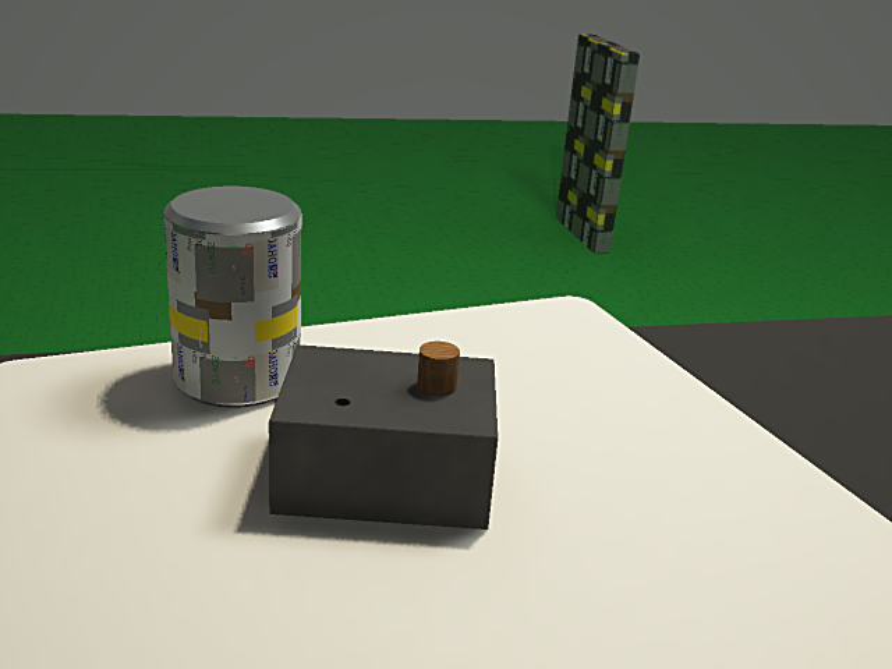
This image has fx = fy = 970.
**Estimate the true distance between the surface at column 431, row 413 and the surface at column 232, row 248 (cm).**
14.1

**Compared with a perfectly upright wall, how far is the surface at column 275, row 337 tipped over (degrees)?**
0

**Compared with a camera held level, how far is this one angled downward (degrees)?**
25

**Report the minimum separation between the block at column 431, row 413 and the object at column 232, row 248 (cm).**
2.9

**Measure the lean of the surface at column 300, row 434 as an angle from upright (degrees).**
0

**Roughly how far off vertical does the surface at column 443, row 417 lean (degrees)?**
90

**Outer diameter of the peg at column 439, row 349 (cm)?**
2.0

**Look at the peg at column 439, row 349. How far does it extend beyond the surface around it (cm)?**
2.0

